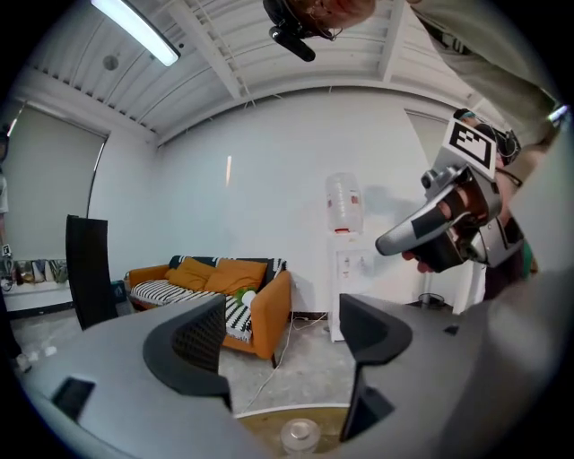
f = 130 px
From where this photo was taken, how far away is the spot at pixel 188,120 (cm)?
156.9 centimetres
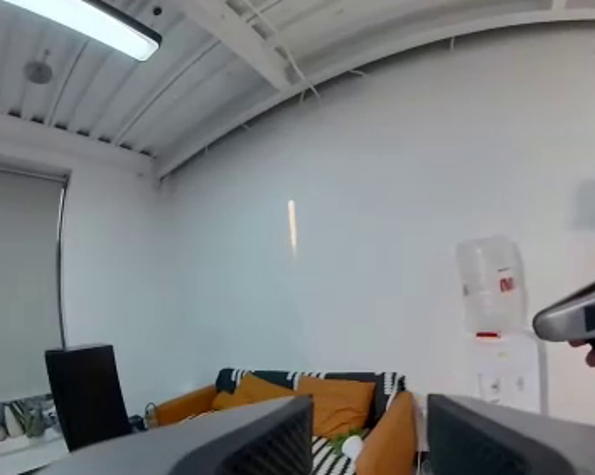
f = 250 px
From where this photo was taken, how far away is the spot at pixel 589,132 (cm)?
82.4 centimetres
